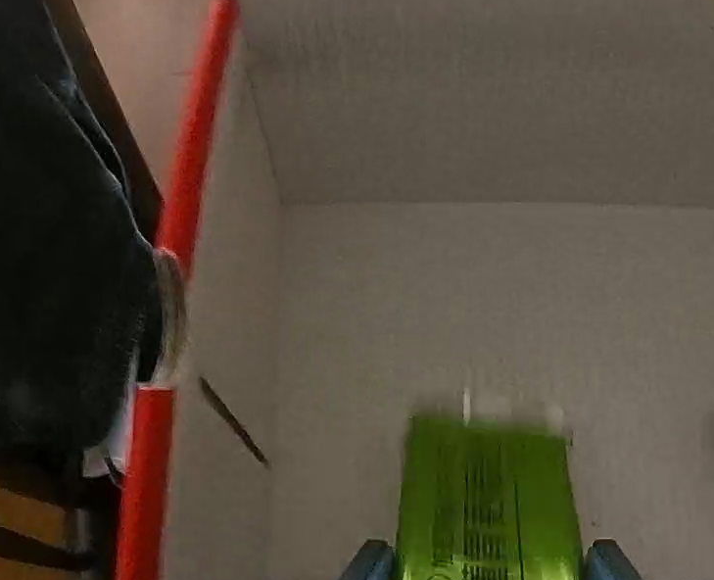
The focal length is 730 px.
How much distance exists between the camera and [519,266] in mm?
259

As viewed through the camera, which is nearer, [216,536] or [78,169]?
[216,536]

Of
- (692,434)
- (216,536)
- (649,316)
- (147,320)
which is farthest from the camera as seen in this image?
(147,320)

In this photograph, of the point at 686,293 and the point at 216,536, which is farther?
the point at 686,293

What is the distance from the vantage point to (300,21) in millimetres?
204

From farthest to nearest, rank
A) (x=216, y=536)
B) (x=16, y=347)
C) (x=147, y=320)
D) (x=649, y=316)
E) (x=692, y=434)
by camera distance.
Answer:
1. (x=147, y=320)
2. (x=16, y=347)
3. (x=649, y=316)
4. (x=692, y=434)
5. (x=216, y=536)

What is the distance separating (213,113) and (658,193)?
169 mm

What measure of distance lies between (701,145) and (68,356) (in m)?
0.420

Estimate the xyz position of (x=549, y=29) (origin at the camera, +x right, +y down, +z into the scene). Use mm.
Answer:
(54, -78, 203)

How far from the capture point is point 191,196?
161mm

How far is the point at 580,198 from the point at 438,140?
62 millimetres

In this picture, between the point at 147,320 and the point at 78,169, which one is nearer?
the point at 78,169

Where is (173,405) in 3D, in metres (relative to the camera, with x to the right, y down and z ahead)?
(-0.037, 0.022, 0.143)

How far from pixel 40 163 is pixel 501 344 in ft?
1.161

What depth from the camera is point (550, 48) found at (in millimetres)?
209

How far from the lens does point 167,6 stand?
1.560 meters

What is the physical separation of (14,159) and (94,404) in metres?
0.182

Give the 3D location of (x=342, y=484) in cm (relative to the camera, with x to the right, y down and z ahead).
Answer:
(-0.6, 6.2, 23.0)

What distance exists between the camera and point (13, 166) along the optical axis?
43.6 cm

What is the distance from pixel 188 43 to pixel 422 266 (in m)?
1.394

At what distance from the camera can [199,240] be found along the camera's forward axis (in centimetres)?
16.3

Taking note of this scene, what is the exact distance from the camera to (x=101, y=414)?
1.674ft

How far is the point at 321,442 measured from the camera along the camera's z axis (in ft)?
0.776
